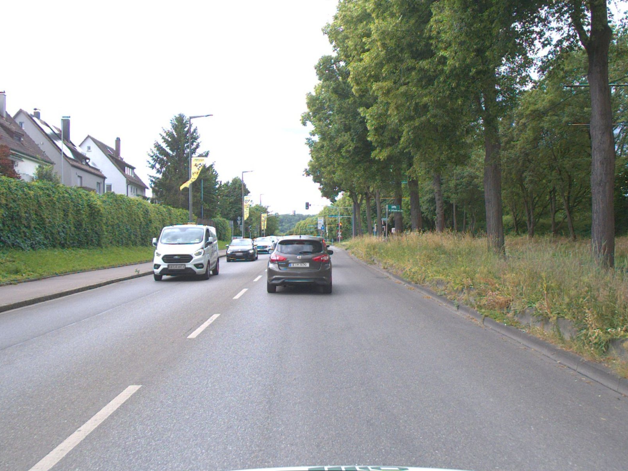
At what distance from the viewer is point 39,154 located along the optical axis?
55580 millimetres

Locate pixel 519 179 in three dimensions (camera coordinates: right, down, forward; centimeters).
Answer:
(1762, -460, 5391)

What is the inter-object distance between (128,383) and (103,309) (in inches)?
320

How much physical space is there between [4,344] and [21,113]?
5882cm

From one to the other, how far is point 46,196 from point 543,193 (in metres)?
38.2

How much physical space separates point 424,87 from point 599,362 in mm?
13471

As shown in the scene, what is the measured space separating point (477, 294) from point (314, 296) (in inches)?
194

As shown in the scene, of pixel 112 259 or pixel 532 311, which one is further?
pixel 112 259

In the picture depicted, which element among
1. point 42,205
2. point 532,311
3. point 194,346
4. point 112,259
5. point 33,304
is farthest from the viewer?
point 112,259

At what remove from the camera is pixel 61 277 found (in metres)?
23.7

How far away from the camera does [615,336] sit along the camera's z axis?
24.4ft

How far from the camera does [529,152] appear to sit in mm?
50475

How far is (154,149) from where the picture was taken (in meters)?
75.5

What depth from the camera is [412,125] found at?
784 inches

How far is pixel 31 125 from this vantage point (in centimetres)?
6203

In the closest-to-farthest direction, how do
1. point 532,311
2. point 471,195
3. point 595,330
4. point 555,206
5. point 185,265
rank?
point 595,330
point 532,311
point 185,265
point 555,206
point 471,195

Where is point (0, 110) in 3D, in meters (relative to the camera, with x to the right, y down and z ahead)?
(-26.64, -10.09, 54.31)

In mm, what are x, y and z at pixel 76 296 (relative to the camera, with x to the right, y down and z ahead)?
(-6548, 1620, 17640)

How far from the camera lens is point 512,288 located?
11.5 meters

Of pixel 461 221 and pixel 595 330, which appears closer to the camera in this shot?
pixel 595 330

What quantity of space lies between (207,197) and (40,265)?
52.6 m

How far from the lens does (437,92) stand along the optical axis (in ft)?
53.7

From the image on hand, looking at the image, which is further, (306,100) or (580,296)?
(306,100)
